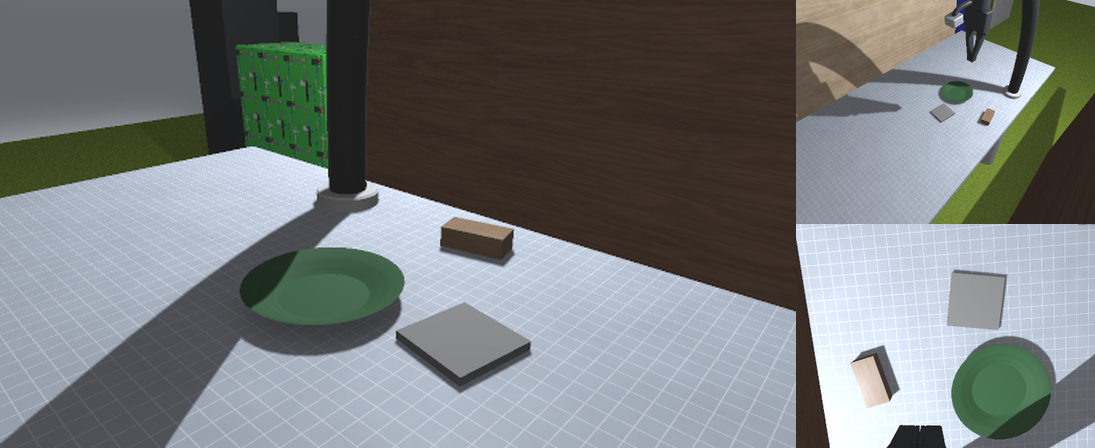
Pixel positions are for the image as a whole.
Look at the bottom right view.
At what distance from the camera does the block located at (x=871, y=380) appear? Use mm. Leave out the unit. 414
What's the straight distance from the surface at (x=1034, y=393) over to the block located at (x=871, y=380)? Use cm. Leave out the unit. 26.1
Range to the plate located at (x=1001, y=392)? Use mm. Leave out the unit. 442
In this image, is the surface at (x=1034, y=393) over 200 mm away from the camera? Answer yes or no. yes
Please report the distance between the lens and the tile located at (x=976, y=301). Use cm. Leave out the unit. 41.5
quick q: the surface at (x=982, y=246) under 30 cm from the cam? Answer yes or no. no
